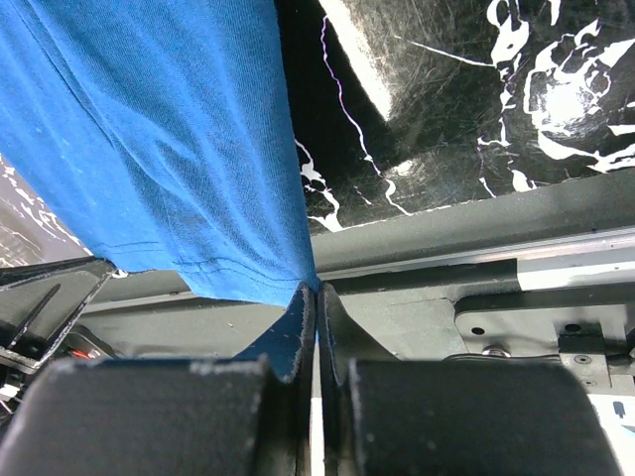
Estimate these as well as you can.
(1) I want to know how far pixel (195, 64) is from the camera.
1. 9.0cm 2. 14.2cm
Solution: 2
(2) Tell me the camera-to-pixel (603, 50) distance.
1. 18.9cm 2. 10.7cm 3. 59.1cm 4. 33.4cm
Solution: 2
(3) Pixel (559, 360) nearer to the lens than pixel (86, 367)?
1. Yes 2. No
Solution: 2
